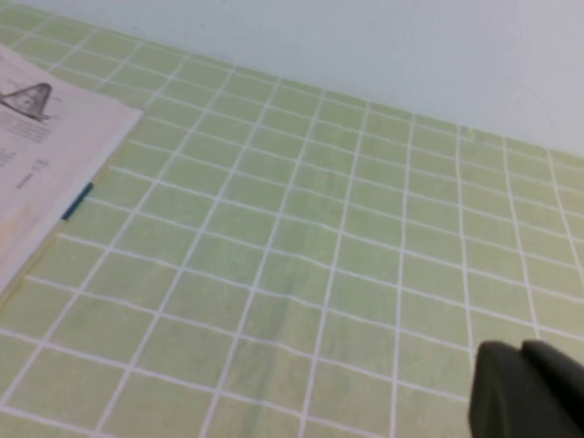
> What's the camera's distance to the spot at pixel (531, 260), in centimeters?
45.4 centimeters
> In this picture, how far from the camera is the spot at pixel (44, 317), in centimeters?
31.5 centimeters
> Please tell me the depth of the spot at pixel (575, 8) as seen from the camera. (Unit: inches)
20.4 inches
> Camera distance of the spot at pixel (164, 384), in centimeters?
29.9 centimeters
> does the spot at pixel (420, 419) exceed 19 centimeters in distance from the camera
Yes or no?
Yes
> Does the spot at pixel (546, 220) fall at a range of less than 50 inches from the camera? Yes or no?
Yes
